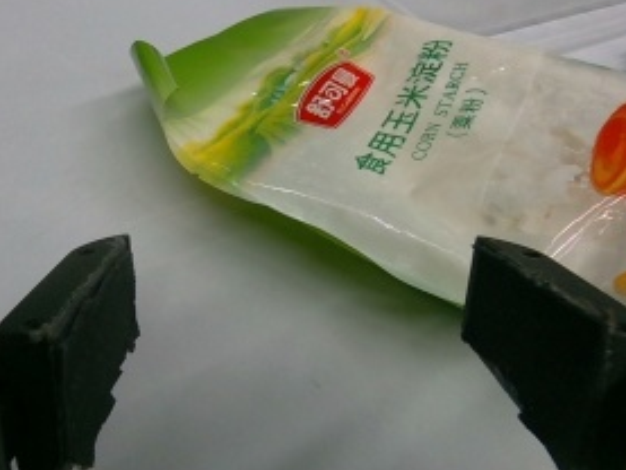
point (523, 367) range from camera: 0.085 m.
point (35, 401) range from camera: 0.062 m.
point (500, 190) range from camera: 0.154 m.
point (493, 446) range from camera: 0.134 m.
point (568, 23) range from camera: 0.310 m.
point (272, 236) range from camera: 0.161 m.
